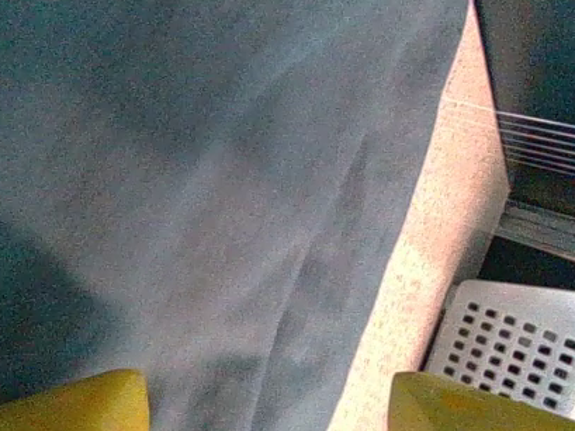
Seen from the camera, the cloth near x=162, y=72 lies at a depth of 93 millimetres.
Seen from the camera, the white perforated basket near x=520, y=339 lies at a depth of 399 millimetres.
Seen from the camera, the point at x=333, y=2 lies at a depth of 126 millimetres.
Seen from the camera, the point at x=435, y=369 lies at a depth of 427 millimetres.
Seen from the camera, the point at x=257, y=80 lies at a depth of 116 millimetres.
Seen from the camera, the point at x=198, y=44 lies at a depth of 99 millimetres.
